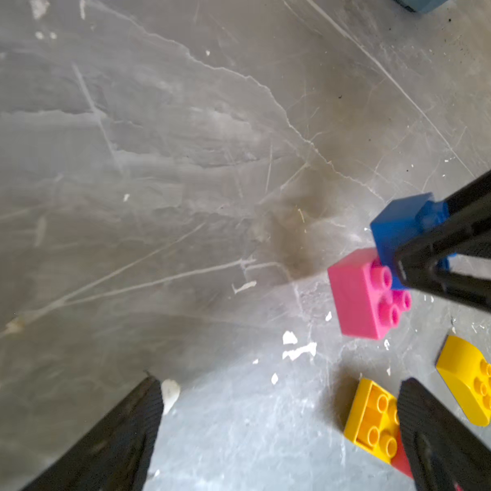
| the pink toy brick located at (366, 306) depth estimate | 11.6 centimeters. |
